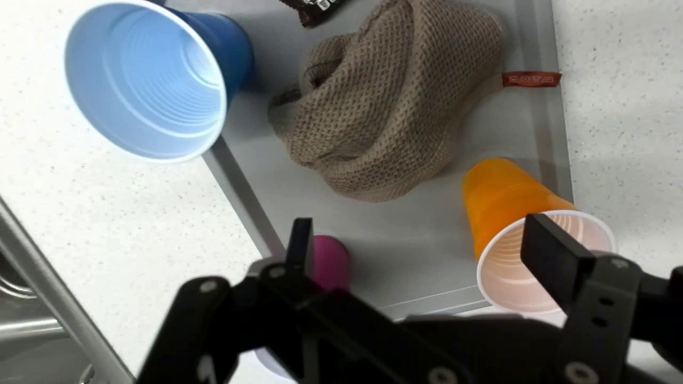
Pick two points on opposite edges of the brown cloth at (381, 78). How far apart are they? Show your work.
Actual size ≈ 11.8 cm
Edges: (330, 38), (451, 134)
Size in pixels = √((451 − 330)² + (134 − 38)²) = 154 px
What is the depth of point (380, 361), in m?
0.073
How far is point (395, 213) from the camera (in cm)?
39.2
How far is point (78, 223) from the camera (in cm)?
41.7
